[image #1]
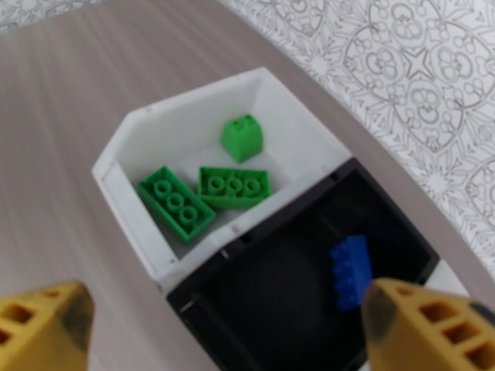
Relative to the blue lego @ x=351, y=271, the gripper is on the left.
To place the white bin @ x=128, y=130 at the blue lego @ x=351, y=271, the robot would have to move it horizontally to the right in the image.
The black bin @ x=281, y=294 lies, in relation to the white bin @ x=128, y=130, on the right side of it in the image.
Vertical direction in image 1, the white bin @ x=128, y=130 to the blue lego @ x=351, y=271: down.
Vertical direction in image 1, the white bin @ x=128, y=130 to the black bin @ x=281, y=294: down.
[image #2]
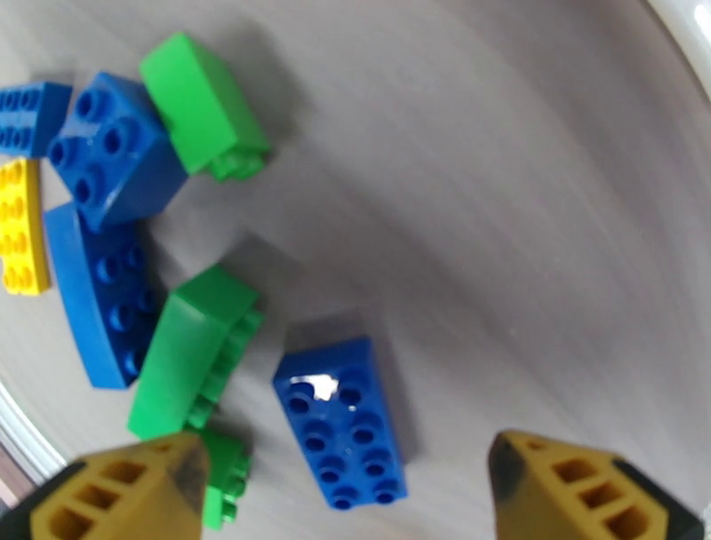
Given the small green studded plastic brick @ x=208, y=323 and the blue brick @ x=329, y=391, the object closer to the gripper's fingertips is the blue brick.
